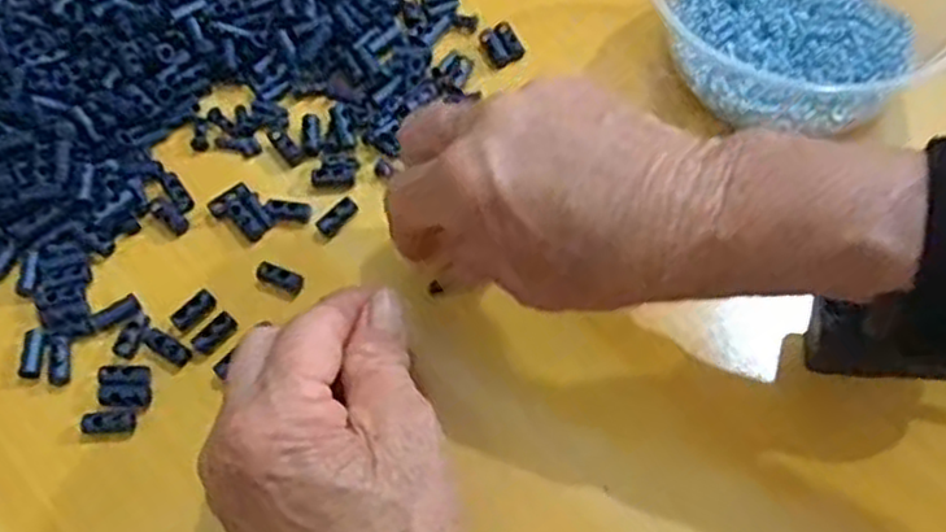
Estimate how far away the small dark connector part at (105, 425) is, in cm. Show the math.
Opposite edges: (79, 423), (137, 423)
Physical size ≈ 2.2 cm
Size in the image = 137 - 79 = 58 px
Focal length ≈ 880 px
Distance from the camera = focal length * physical size / size in the image = 880 * 2.2 / 58 = 33.4 cm
